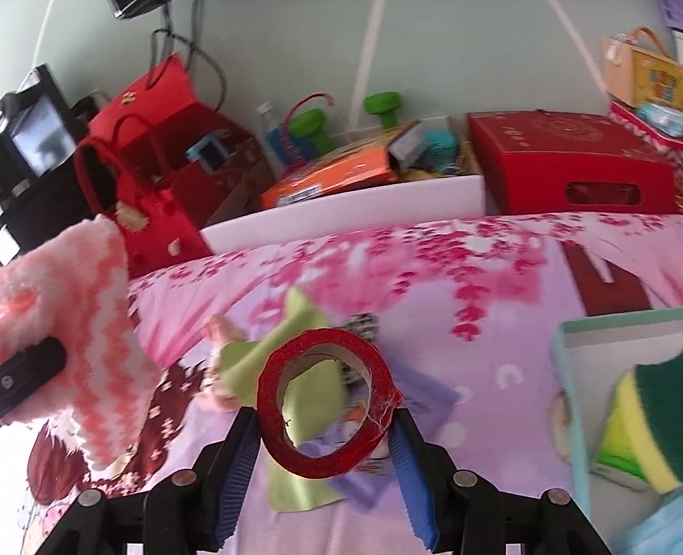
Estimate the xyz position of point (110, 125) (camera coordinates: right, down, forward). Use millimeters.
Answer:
(-478, -351, 528)

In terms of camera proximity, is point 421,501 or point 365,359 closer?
point 421,501

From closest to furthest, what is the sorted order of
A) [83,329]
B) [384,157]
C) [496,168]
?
[83,329], [384,157], [496,168]

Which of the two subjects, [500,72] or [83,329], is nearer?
[83,329]

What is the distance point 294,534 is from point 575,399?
7.76 inches

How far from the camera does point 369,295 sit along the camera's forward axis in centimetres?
31.4

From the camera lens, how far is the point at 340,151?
51.7 cm

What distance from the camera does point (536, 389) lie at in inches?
7.70

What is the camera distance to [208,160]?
22.54 inches

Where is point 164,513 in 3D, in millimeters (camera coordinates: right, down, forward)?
(-41, 53, 53)

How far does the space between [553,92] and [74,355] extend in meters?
0.799

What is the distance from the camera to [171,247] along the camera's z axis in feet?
1.718

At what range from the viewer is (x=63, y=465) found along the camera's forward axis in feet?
0.773

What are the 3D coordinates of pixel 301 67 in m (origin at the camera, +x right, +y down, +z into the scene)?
(-0.072, -0.433, 0.574)

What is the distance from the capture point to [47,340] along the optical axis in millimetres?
96

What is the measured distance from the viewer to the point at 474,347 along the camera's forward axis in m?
0.238

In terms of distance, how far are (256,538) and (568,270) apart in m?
0.345

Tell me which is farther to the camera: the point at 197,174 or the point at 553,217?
the point at 197,174

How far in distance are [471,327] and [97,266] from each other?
0.256m

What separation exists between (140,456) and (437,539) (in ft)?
0.966

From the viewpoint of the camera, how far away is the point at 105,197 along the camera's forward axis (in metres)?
0.591

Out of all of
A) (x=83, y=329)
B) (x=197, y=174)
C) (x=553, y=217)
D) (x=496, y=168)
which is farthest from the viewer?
(x=197, y=174)

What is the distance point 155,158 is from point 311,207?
0.333 m
